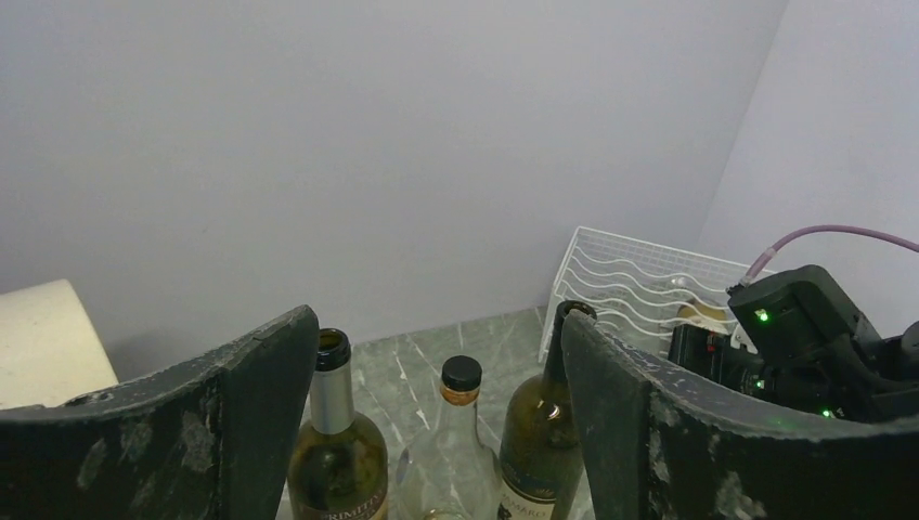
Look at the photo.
Question: Along the gripper's forward direction, how far do the fingertips have left to the wine bottle located at x=448, y=473?
1) 0.9 inches 2) 1.4 inches
Answer: 1

